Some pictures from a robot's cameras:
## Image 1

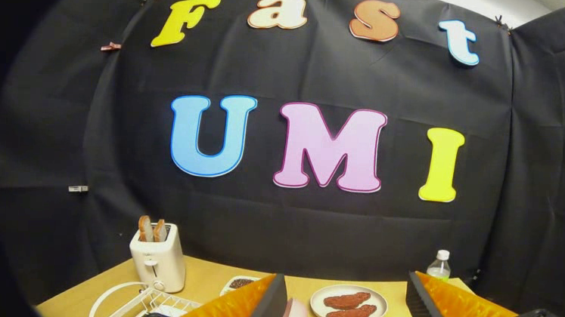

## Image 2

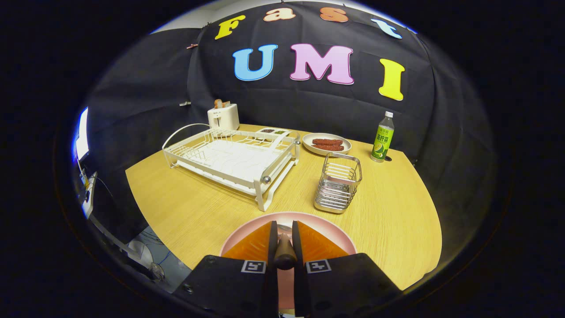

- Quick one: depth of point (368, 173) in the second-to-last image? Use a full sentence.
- The picture puts point (368, 173) in the second-to-last image at a depth of 28.7 inches.
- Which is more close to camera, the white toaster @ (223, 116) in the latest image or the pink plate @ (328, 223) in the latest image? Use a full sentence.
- Weighing the white toaster @ (223, 116) in the latest image against the pink plate @ (328, 223) in the latest image for camera distance, the nearer is the pink plate.
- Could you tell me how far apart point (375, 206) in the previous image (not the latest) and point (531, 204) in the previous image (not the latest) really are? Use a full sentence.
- A string stretched from point (375, 206) in the previous image (not the latest) to point (531, 204) in the previous image (not the latest) would measure 25.0 inches.
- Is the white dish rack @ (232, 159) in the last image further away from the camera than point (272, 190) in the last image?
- Yes.
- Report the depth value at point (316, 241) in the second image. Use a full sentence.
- Point (316, 241) in the second image sits 3.8 inches from the camera.
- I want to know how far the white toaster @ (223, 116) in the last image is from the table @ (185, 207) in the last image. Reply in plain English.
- Straight-line distance, the white toaster @ (223, 116) in the last image to the table @ (185, 207) in the last image: 19.3 inches.
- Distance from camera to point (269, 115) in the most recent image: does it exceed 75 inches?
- No.
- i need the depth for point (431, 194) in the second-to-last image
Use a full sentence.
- From where the picture was taken, point (431, 194) in the second-to-last image is about 28.1 inches away.
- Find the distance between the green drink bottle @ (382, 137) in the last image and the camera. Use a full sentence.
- Looking through the camera, the green drink bottle @ (382, 137) in the last image is about 16.3 inches away.
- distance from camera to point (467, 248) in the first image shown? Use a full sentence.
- Point (467, 248) in the first image shown has a depth from the camera of 27.4 inches.
